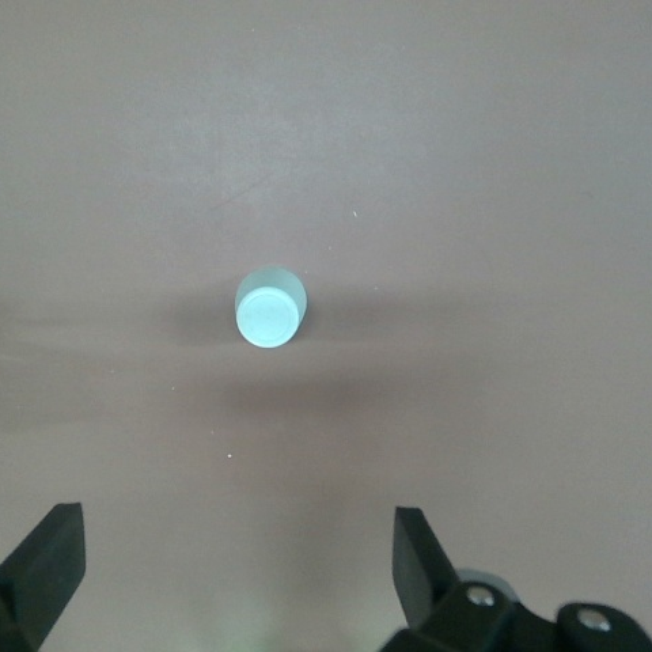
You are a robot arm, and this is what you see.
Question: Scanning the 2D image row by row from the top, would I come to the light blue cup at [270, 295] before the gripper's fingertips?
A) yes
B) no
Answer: A) yes

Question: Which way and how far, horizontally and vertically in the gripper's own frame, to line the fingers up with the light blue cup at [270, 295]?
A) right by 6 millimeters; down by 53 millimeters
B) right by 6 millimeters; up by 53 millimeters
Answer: B) right by 6 millimeters; up by 53 millimeters

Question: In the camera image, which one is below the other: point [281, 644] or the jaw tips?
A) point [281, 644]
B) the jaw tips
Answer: A) point [281, 644]

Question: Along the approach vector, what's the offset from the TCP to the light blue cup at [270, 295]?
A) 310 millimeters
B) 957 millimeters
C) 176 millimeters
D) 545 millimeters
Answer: A) 310 millimeters

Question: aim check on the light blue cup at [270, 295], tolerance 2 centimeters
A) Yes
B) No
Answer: B) No

